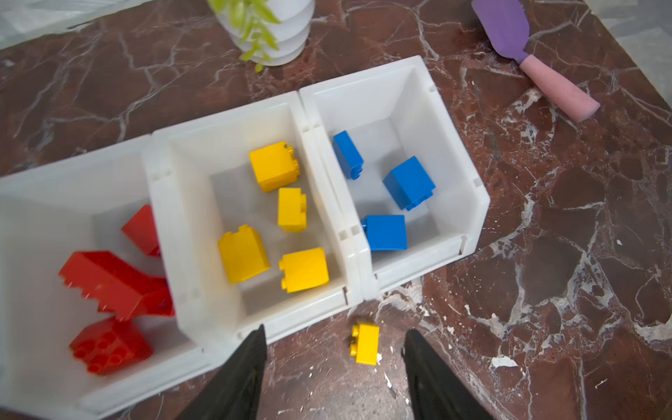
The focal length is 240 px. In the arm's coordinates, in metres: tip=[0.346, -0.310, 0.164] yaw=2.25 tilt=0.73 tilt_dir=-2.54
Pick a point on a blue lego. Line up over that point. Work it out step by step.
Blue lego: at (348, 156)
Where the gripper would land: (323, 307)
Gap right in the picture ≈ 0.025 m
Gap up in the picture ≈ 0.137 m
Picture right, in the arm's axes = (cos(yaw), sin(yaw)) = (cos(2.25), sin(2.25)) = (-0.628, 0.778)
Picture up, in the arm's axes = (-sin(yaw), cos(yaw)) = (-0.778, -0.628)
Move = gap right × picture right + gap up × picture up = 0.025 × (-0.628, 0.778) + 0.137 × (-0.778, -0.628) = (-0.122, -0.067) m
Target = tip + move = (0.346, -0.310) + (-0.122, -0.067) = (0.224, -0.377) m
Distance to move = √((-0.122)² + (-0.067)²) = 0.139 m
Lined up before moving (within 0.02 m)? 0.139 ≥ 0.02, so no
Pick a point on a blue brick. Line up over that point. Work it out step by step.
Blue brick: at (409, 184)
Where the gripper would land: (323, 307)
Gap right in the picture ≈ 0.087 m
Gap up in the picture ≈ 0.110 m
Picture right, in the arm's axes = (cos(yaw), sin(yaw)) = (cos(2.25), sin(2.25)) = (-0.628, 0.778)
Picture up, in the arm's axes = (-sin(yaw), cos(yaw)) = (-0.778, -0.628)
Move = gap right × picture right + gap up × picture up = 0.087 × (-0.628, 0.778) + 0.110 × (-0.778, -0.628) = (-0.140, -0.001) m
Target = tip + move = (0.346, -0.310) + (-0.140, -0.001) = (0.206, -0.311) m
Distance to move = √((-0.140)² + (-0.001)²) = 0.140 m
Lined up before moving (within 0.02 m)? 0.140 ≥ 0.02, so no
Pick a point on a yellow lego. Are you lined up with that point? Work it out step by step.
Yellow lego: at (241, 247)
Where the gripper would land: (323, 307)
Gap right in the picture ≈ -0.075 m
Gap up in the picture ≈ 0.049 m
Picture right, in the arm's axes = (cos(yaw), sin(yaw)) = (cos(2.25), sin(2.25)) = (-0.628, 0.778)
Picture up, in the arm's axes = (-sin(yaw), cos(yaw)) = (-0.778, -0.628)
Move = gap right × picture right + gap up × picture up = -0.075 × (-0.628, 0.778) + 0.049 × (-0.778, -0.628) = (0.009, -0.089) m
Target = tip + move = (0.346, -0.310) + (0.009, -0.089) = (0.355, -0.399) m
Distance to move = √(0.009² + (-0.089)²) = 0.089 m
Lined up (within 0.02 m)? 0.089 ≥ 0.02, so no
